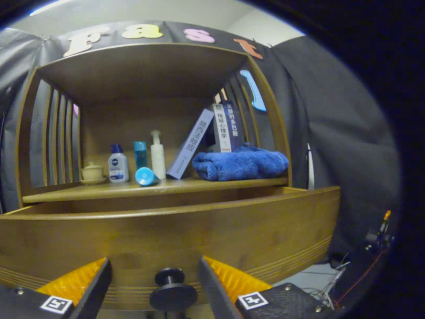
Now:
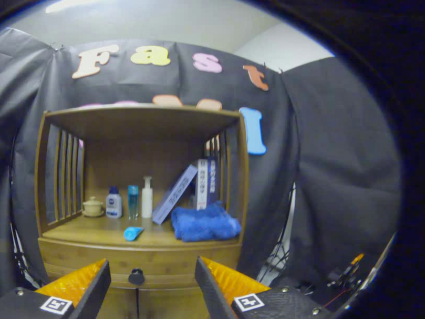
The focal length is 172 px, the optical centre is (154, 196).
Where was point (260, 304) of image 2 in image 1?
on the gripper
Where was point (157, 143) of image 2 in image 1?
[164, 103]
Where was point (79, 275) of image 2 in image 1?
on the gripper
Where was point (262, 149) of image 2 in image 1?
hidden
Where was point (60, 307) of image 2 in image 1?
on the gripper
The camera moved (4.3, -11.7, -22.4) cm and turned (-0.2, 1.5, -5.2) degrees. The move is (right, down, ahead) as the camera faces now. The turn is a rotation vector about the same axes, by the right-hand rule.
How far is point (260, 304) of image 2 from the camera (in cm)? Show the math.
In image 1: it moves with the camera, so can't triangulate
Estimated depth ≈ 5.9 cm
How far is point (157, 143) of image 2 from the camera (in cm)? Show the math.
In image 1: (164, 103)
Lens distortion: too large to triangulate
Estimated depth ≈ 80.4 cm
